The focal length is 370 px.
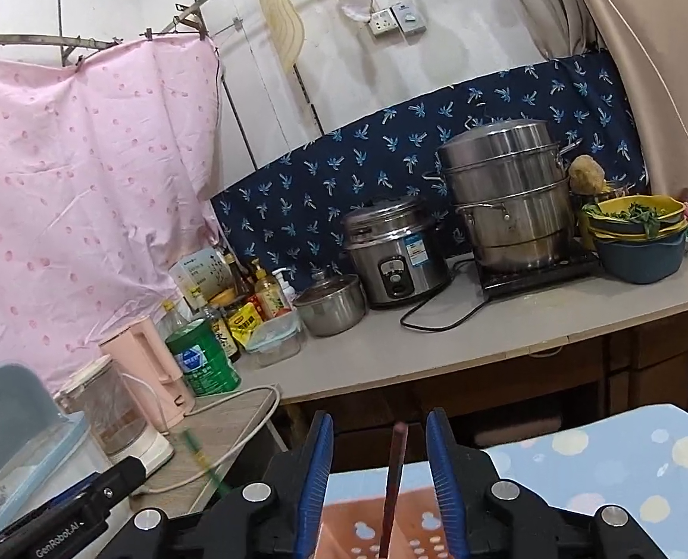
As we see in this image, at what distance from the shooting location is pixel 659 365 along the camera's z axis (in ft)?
1.920

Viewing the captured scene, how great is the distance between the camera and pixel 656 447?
0.900 feet

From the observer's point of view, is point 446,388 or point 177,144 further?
point 177,144

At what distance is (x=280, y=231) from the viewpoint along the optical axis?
1.291 meters

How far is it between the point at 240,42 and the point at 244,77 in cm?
16.0

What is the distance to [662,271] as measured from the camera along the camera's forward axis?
535mm

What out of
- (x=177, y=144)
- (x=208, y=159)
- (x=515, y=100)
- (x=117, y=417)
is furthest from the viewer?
(x=208, y=159)

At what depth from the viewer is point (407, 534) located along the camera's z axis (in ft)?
0.824

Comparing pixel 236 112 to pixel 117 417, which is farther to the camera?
pixel 236 112

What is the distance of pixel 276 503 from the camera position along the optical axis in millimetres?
71

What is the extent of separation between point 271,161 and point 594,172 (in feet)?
3.457

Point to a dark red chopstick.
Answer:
(393, 485)

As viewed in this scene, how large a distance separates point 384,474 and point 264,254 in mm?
1013

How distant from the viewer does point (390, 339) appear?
2.595 ft

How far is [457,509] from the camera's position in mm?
67

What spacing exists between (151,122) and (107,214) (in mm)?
352

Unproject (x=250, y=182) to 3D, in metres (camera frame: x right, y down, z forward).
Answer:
(-0.328, -0.345, 1.242)

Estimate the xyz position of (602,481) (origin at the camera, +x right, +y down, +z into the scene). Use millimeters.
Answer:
(277, 210, 281)
